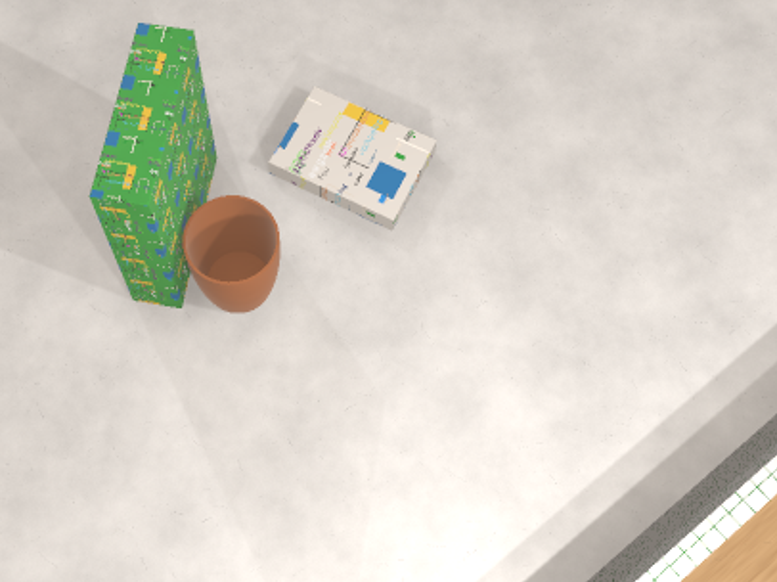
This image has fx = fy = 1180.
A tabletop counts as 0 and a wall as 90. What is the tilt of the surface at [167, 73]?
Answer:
0 degrees
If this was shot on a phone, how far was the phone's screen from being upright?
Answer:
69 degrees
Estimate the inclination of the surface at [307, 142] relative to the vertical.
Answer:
90 degrees
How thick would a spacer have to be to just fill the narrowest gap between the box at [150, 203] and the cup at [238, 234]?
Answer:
0.005 m
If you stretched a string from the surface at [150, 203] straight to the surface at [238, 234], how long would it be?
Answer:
0.217 m
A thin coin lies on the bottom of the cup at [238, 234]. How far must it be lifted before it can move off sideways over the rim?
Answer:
0.101 m
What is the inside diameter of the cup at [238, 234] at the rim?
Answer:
0.082 m
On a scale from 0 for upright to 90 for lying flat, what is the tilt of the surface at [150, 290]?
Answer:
0 degrees
